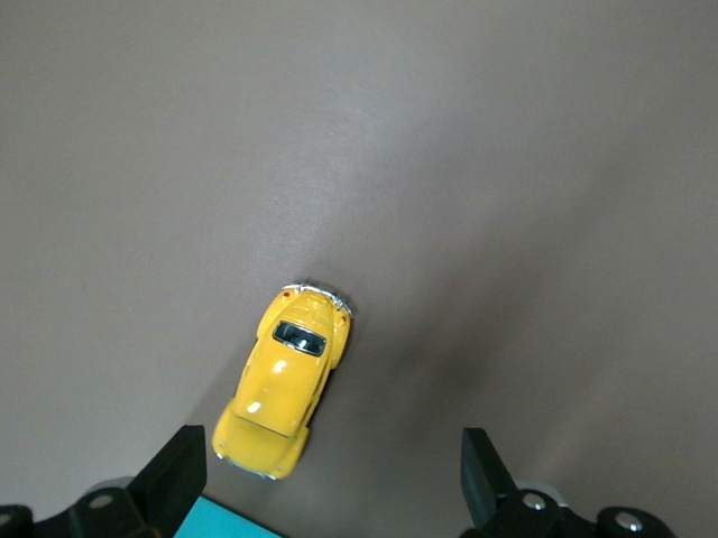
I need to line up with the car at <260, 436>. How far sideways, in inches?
1.7 to the left
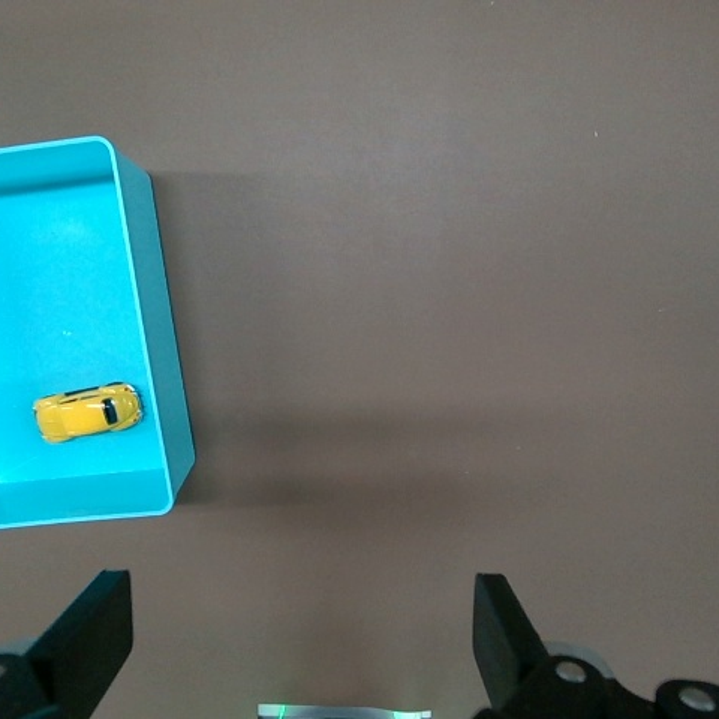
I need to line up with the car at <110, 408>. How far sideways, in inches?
8.4 to the left
